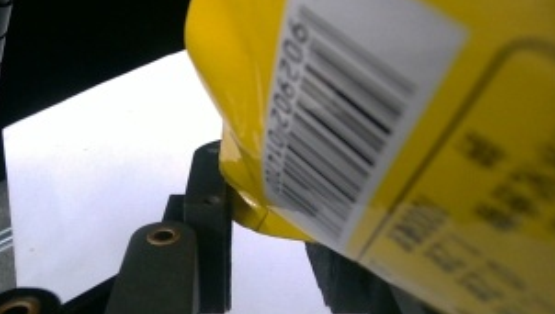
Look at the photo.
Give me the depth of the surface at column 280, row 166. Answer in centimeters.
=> 7.0 cm
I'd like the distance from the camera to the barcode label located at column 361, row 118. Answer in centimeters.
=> 5.2 cm
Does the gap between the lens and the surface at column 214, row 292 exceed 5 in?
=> no
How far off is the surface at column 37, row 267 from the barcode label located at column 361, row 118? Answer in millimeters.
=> 272 mm
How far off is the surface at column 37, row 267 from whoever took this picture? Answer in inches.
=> 9.8 in
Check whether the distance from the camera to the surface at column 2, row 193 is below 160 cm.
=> yes
